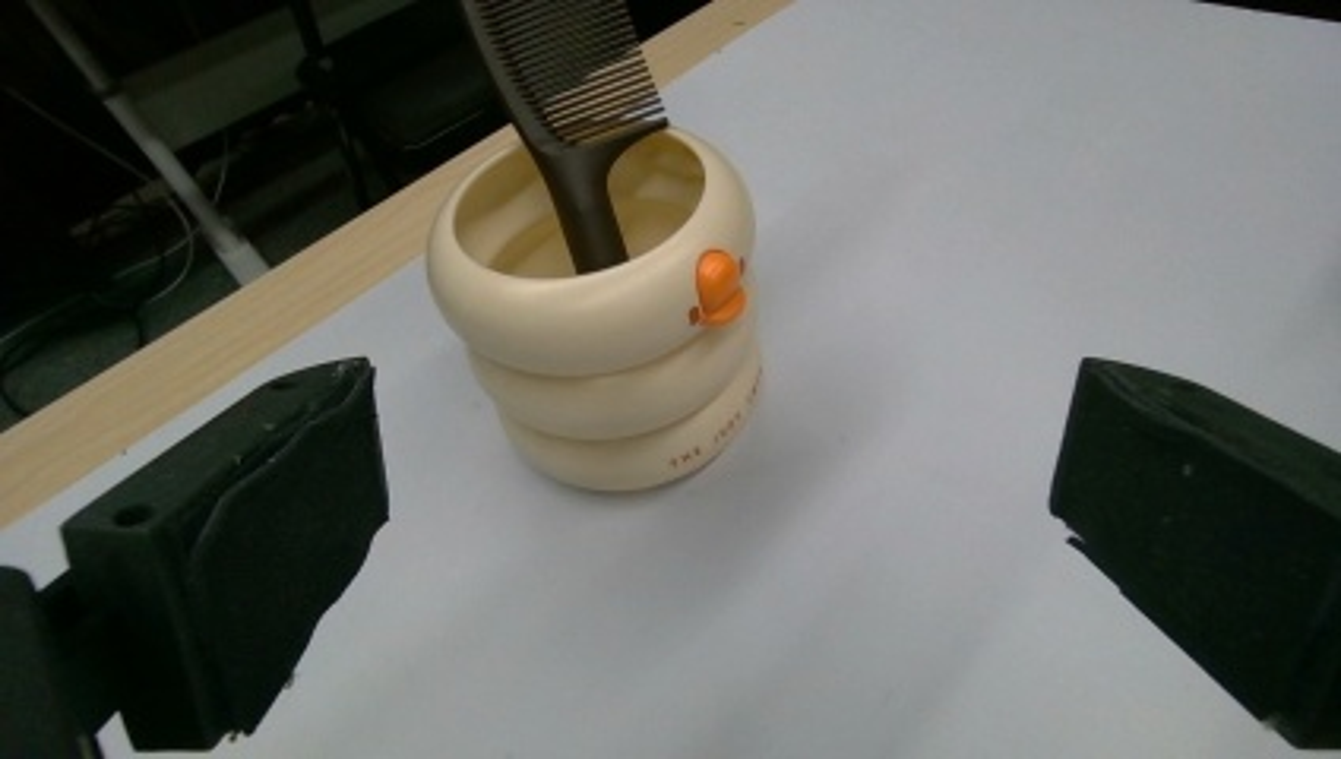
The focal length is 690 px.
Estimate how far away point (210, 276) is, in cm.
146.8
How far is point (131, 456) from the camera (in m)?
0.296
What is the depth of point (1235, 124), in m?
0.342
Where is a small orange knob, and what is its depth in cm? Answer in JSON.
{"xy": [722, 298], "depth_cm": 19.1}
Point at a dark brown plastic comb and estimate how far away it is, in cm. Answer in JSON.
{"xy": [561, 52], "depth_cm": 21.1}
